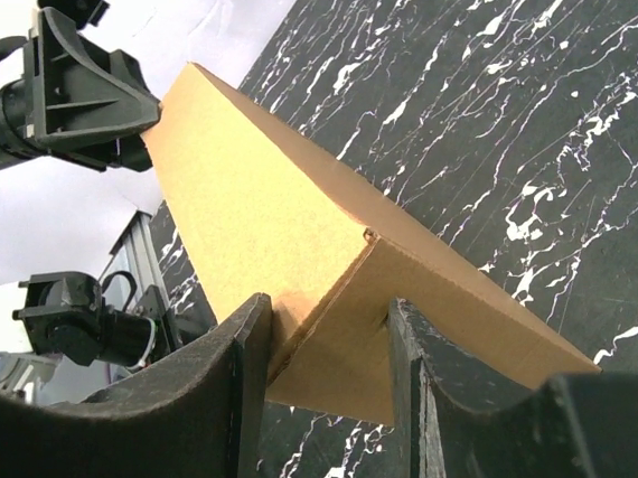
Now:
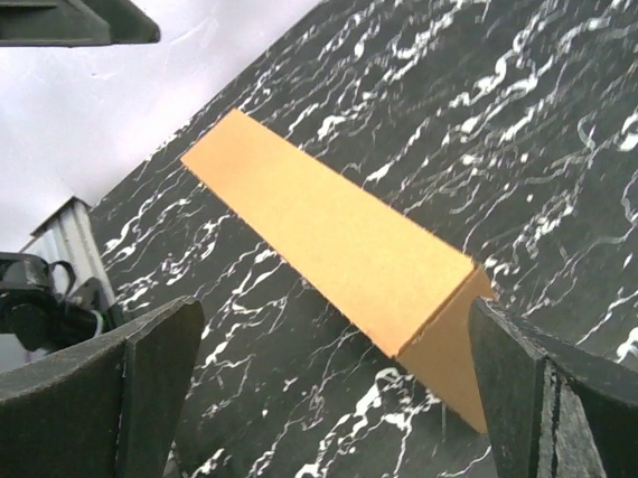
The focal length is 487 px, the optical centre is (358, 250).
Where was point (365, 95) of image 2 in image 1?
[378, 31]
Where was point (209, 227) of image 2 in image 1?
hidden
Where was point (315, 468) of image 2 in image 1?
[341, 471]
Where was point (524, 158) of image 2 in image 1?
[564, 44]
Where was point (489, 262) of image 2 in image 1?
[528, 189]
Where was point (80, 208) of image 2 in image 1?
[144, 220]
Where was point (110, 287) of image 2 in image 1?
[166, 292]
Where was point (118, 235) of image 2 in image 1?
[170, 240]
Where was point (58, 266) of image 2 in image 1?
[119, 279]
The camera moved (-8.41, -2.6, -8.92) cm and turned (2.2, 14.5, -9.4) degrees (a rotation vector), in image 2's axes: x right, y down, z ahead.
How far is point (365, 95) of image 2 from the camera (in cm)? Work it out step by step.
Match in image 1: (378, 31)
Lens distortion: small
With the camera's turn undone = (378, 31) rotated by (-2.2, -14.5, 9.4) degrees = (289, 47)
Parallax in x = 289 - 365 = -76 px
Pixels from centre = 289 - 358 = -69 px
Depth = (focal length * move right - pixels from centre * move ahead) / parallax = (487 * (-8.41) - (-69) * (-8.92)) / (-76) = (-4095.67 - 615.48) / (-76) = -4711.15 / (-76) = 62.0 cm
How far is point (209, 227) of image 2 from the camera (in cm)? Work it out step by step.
Match in image 1: hidden, so can't triangulate
Estimated depth ~ 62.2 cm
